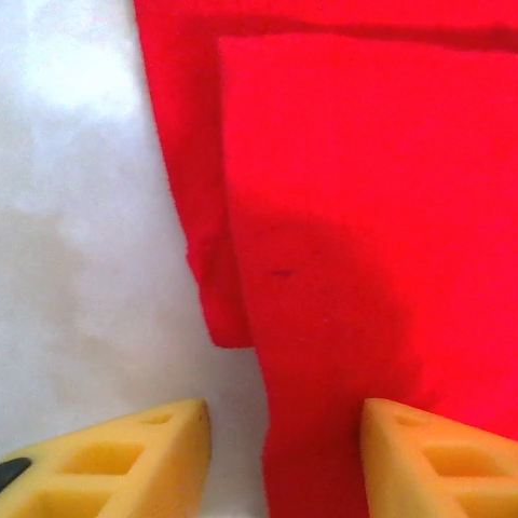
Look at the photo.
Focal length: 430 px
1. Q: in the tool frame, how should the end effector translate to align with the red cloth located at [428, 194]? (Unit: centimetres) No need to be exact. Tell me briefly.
Approximately 3 centimeters right and 5 centimeters up.
